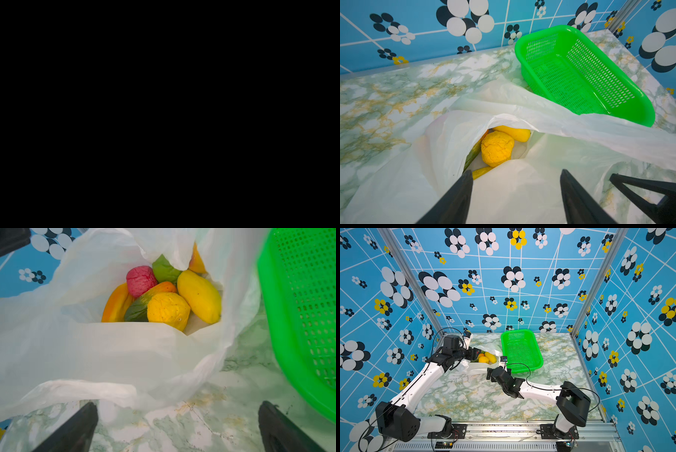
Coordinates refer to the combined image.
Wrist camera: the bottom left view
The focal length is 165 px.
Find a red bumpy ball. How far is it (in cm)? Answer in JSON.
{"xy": [141, 279], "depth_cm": 31.6}
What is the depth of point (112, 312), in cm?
32.3
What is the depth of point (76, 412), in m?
0.079
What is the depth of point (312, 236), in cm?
28.1
